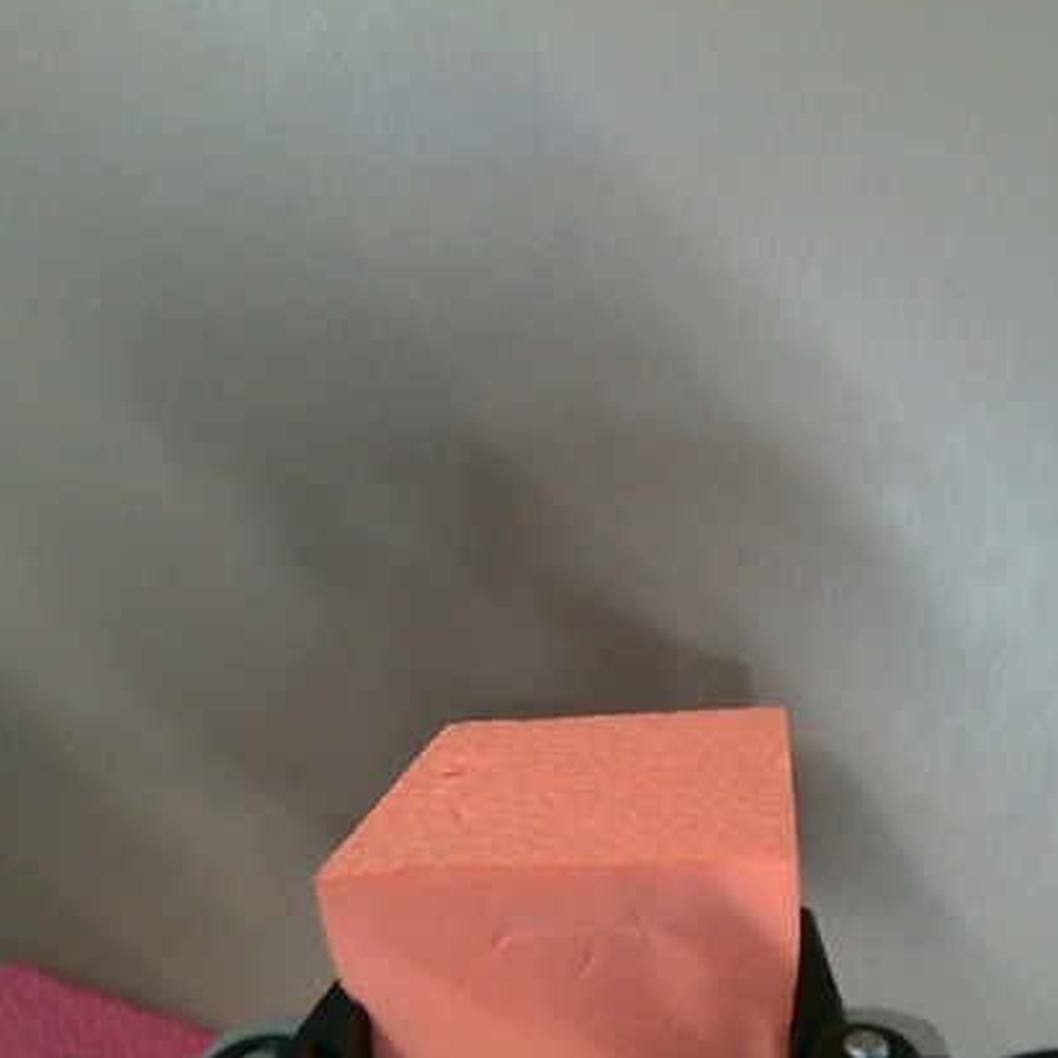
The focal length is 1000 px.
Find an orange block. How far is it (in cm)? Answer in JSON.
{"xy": [562, 909], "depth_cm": 11.9}
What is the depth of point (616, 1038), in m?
0.122
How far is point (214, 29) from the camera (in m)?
0.189
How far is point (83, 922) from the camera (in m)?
0.212
